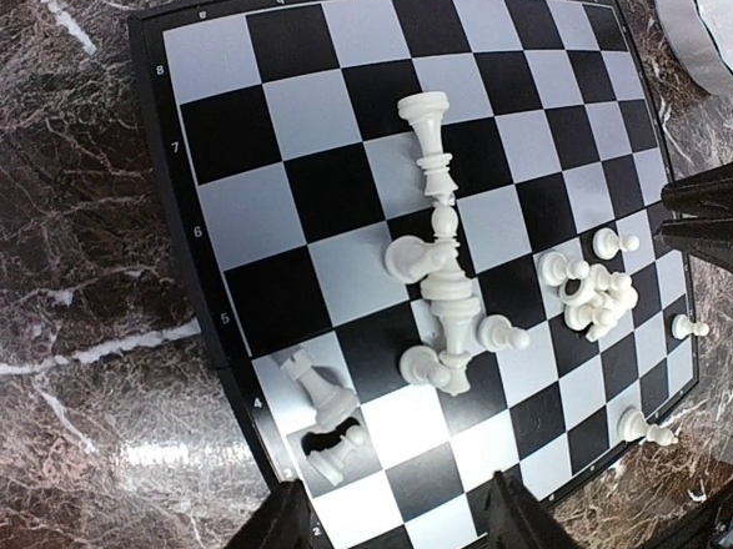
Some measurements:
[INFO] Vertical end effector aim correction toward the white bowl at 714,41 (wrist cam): Up
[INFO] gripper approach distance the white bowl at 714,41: 203 millimeters
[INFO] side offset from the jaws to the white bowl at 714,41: Right by 231 millimeters
